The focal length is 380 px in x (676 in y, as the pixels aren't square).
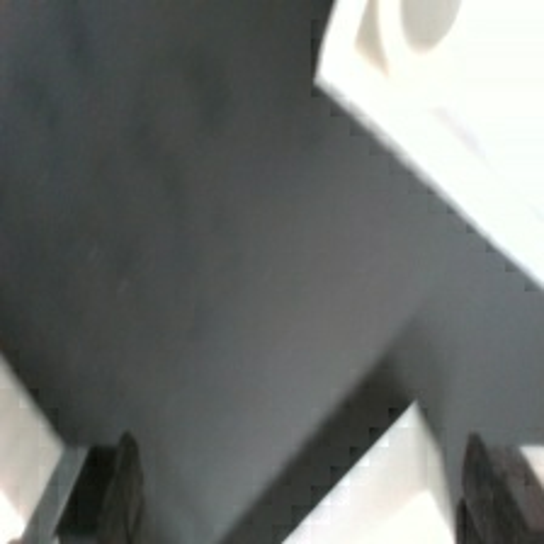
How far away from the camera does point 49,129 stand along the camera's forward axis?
164mm

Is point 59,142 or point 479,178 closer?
point 479,178

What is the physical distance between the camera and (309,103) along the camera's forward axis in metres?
0.148

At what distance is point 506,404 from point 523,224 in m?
0.069

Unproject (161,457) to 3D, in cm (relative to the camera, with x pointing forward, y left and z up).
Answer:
(20.0, 5.9, -5.6)

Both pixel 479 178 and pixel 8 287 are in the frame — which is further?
pixel 8 287

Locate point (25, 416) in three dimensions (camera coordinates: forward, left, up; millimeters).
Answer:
(195, 127, -43)

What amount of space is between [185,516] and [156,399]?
4.3cm

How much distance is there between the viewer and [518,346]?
0.161 meters

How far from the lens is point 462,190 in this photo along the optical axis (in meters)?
0.118

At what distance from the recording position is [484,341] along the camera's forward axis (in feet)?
0.532

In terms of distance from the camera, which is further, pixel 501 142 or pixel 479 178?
pixel 501 142

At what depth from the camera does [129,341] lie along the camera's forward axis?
0.185m

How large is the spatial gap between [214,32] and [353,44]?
58 millimetres

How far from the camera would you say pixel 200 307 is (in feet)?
0.575

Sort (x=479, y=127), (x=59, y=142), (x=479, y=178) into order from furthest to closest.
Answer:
1. (x=59, y=142)
2. (x=479, y=127)
3. (x=479, y=178)

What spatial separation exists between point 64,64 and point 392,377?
0.516 ft

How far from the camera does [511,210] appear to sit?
0.383 feet

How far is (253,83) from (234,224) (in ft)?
0.113

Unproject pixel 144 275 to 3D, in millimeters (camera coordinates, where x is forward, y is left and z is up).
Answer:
(175, 60, -2)

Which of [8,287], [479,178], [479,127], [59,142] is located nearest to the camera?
[479,178]

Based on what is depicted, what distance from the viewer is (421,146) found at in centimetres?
11.7

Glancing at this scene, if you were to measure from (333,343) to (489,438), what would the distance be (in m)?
0.074
